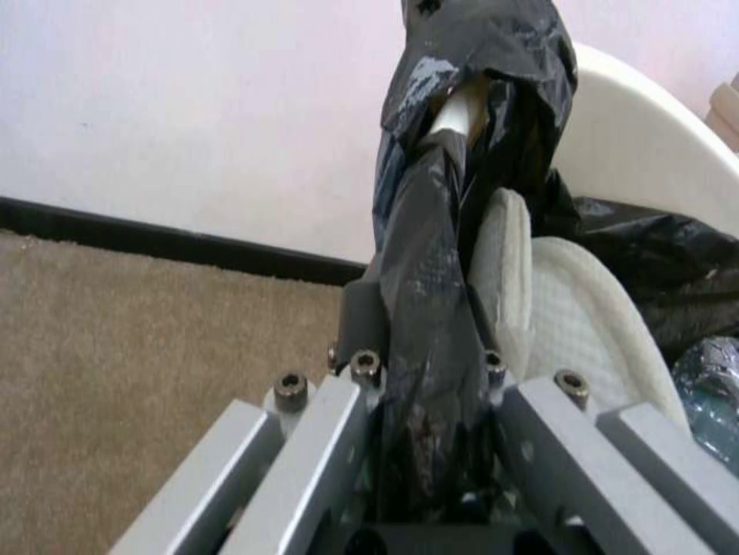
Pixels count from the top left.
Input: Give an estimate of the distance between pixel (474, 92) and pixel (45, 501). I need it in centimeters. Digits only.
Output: 56.1
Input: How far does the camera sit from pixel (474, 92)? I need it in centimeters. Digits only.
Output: 12.8
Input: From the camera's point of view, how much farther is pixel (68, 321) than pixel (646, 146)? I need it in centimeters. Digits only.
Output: 37.2
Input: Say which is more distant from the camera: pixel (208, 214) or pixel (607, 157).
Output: pixel (208, 214)
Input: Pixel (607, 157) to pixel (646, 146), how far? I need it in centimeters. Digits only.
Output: 1.6
